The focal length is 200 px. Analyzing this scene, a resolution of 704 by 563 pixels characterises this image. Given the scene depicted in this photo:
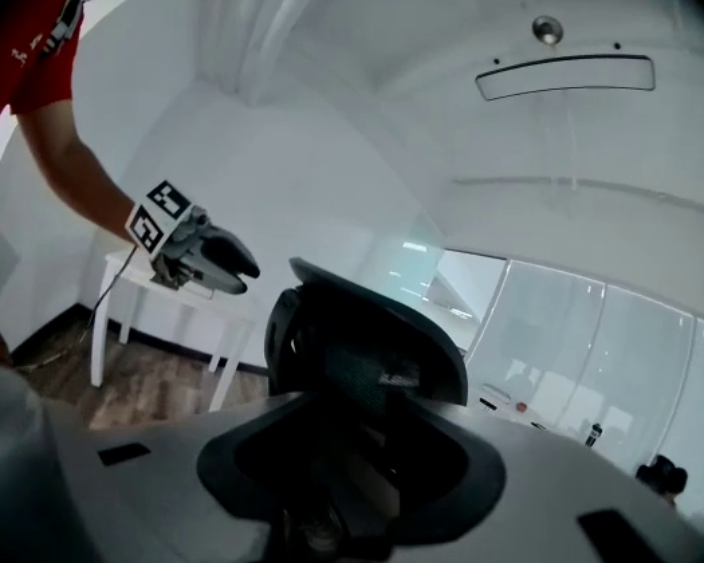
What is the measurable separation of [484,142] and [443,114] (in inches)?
24.83

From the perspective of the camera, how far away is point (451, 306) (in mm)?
2885

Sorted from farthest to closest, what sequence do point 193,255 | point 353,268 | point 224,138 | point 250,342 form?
point 353,268
point 250,342
point 224,138
point 193,255

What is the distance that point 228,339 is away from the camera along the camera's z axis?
152.1 centimetres

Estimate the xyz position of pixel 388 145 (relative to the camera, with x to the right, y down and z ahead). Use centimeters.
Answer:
(43.0, -162.9, 214.8)

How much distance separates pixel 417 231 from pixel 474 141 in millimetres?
1423

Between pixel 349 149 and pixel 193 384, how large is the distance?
2393mm

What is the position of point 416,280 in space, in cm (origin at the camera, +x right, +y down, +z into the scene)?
(87.3, -1.1, 267.3)

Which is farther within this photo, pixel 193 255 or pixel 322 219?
pixel 322 219

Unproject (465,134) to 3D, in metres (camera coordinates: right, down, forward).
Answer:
(1.436, -1.867, 2.045)

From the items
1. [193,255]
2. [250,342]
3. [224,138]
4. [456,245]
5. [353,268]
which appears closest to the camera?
[193,255]

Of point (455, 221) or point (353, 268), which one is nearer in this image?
point (353, 268)

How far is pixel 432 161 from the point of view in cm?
258.6

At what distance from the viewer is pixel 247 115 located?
1.239 meters

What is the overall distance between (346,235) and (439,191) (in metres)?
1.866

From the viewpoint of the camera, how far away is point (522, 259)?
199.2 cm

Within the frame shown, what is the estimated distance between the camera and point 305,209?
1.687 meters

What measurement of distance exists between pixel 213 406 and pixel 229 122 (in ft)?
6.558

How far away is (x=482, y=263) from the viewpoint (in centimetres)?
249.3

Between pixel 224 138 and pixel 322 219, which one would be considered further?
pixel 322 219

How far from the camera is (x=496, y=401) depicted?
1.577m

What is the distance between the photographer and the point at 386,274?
7.736ft

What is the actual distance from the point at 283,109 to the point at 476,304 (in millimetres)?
3022
